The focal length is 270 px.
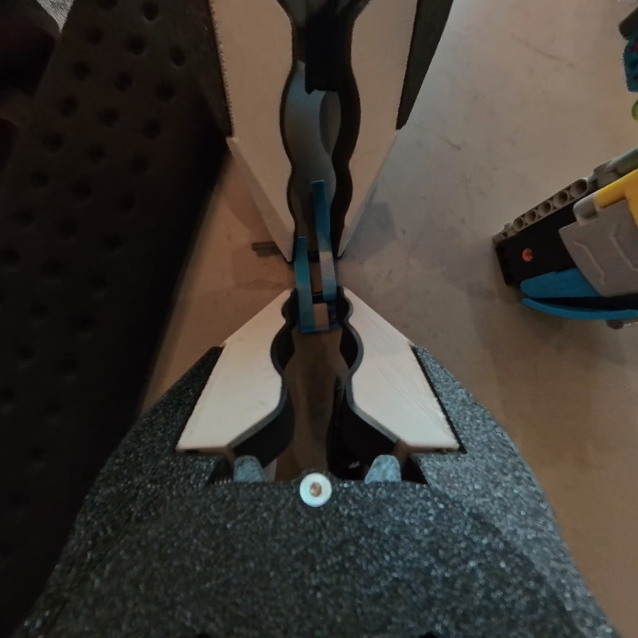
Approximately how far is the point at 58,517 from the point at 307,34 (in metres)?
0.25

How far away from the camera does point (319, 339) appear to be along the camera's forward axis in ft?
0.51

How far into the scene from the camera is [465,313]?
0.16 metres

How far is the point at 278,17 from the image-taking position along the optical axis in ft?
0.27

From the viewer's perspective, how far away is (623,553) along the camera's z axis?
0.15 meters

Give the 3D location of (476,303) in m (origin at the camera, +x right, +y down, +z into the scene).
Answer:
(0.093, -0.009, 0.158)

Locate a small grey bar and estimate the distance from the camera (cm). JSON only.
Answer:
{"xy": [262, 247], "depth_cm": 15.8}

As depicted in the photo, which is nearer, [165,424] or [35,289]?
[165,424]

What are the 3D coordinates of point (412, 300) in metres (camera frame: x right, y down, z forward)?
(0.055, -0.011, 0.157)

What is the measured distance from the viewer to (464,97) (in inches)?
6.62

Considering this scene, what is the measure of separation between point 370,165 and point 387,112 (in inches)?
0.77

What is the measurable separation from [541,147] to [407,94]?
0.394ft

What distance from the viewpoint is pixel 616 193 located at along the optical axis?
9.0 centimetres

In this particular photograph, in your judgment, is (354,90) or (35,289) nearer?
(354,90)

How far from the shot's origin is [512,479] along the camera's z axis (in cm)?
5.7

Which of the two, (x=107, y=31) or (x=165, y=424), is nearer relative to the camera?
(x=165, y=424)

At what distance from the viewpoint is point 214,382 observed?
0.08 m

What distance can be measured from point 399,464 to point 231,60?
130 mm
